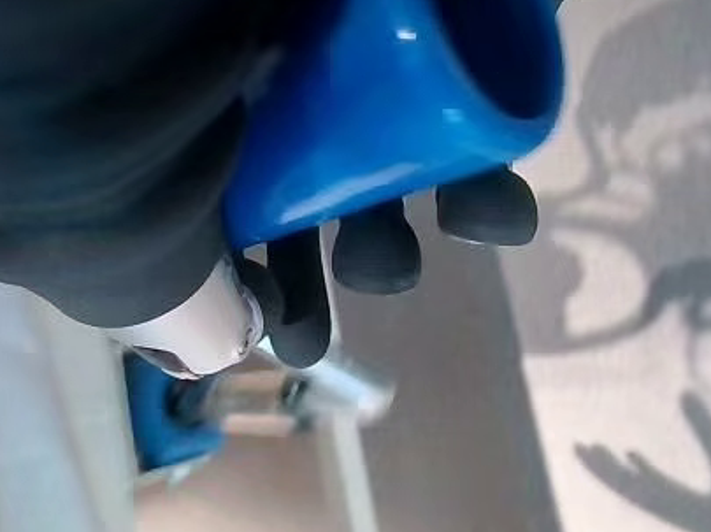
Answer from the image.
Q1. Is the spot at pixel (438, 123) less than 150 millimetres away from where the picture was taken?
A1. yep

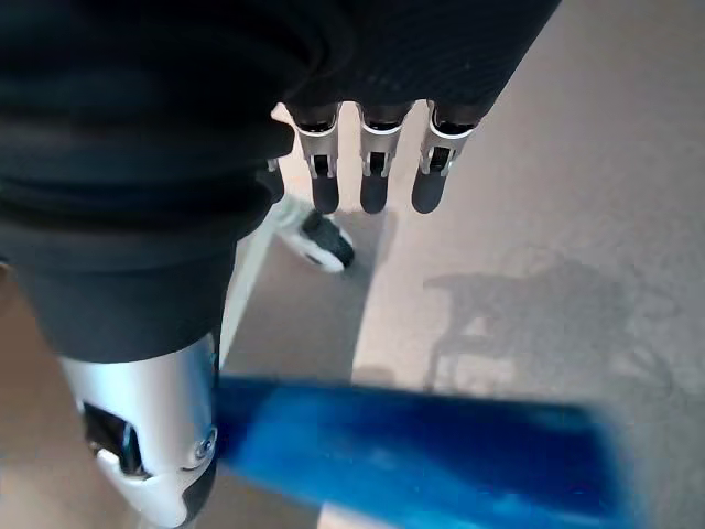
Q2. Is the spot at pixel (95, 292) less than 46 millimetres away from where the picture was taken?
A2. nope

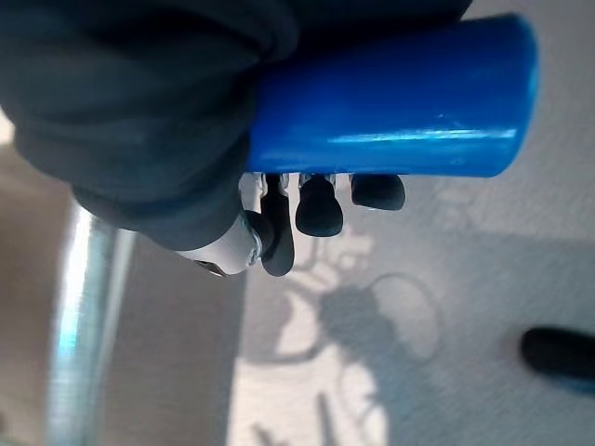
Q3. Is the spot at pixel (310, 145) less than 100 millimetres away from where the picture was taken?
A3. yep

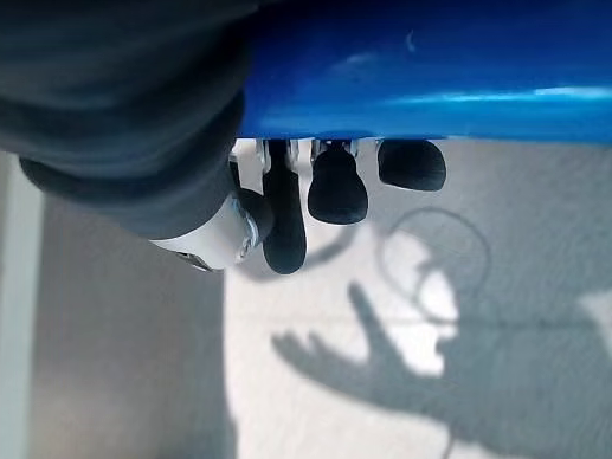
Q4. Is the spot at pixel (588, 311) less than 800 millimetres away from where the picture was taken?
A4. yep

